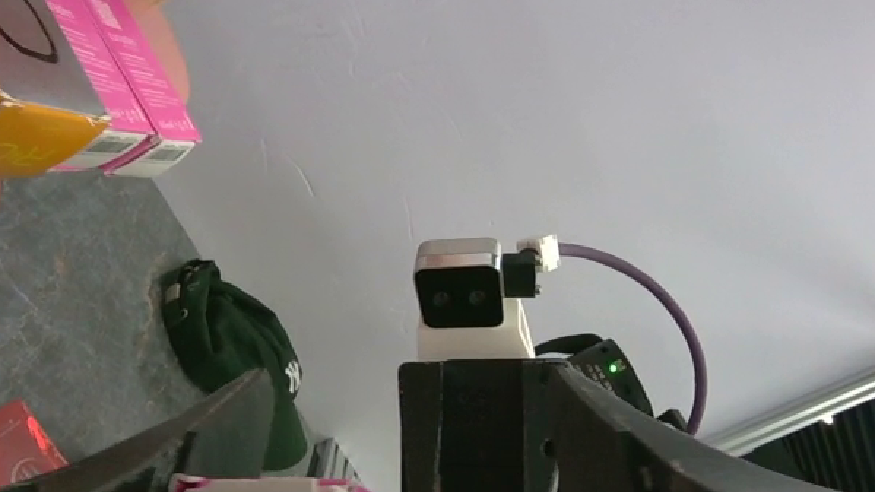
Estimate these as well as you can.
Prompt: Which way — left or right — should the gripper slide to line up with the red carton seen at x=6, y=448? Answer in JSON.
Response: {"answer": "left"}

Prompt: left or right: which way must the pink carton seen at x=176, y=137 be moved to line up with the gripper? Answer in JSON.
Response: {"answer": "right"}

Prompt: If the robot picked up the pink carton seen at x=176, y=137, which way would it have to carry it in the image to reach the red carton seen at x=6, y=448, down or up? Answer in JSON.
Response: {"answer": "down"}

